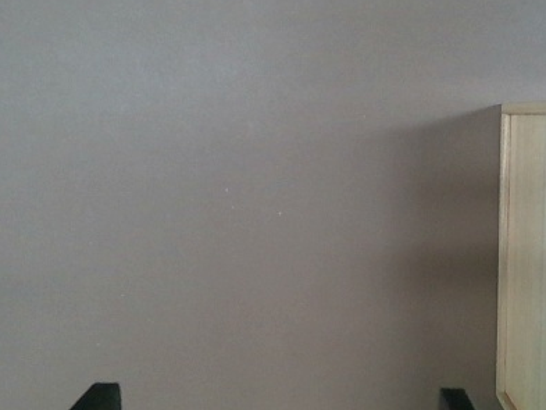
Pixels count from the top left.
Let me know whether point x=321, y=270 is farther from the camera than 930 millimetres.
No
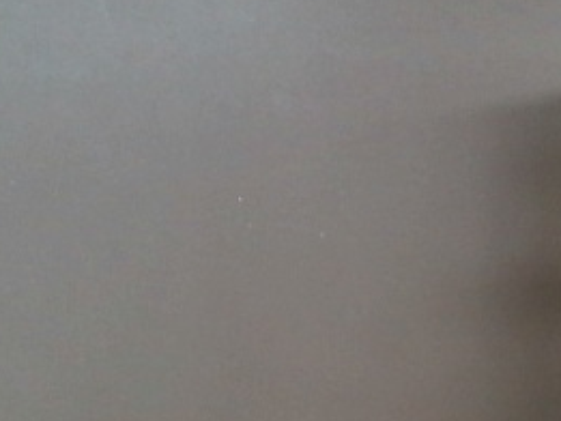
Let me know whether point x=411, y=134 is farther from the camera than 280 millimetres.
Yes
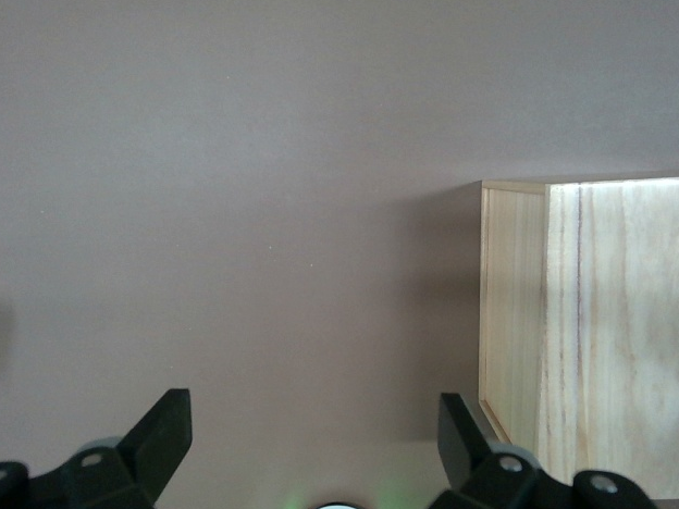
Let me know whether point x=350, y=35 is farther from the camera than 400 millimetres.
Yes
